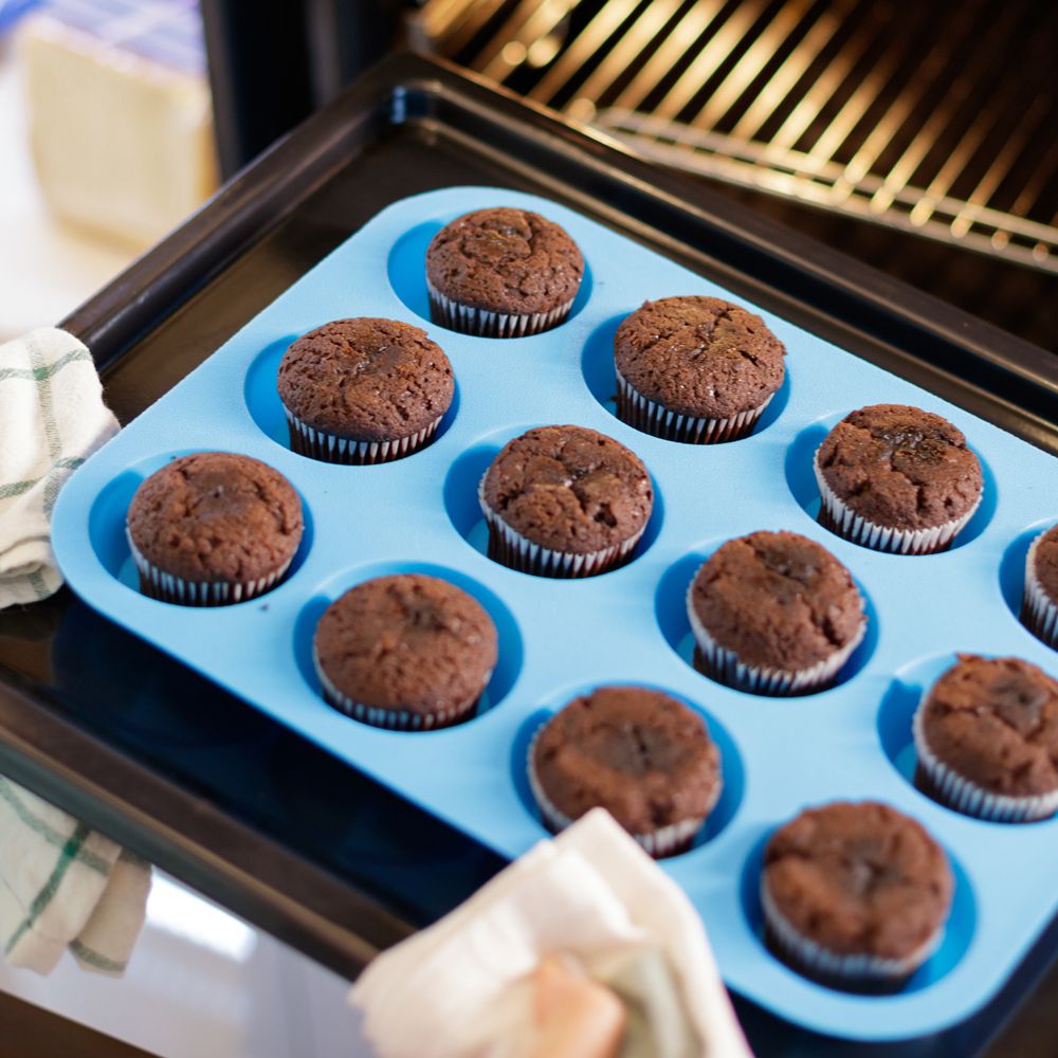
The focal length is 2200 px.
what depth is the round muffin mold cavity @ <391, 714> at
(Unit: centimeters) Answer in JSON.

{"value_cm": 70}

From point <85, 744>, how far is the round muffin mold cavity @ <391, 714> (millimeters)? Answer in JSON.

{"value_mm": 98}

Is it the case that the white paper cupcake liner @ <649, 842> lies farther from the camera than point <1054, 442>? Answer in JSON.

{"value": false}

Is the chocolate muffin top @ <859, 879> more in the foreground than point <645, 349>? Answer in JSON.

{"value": true}

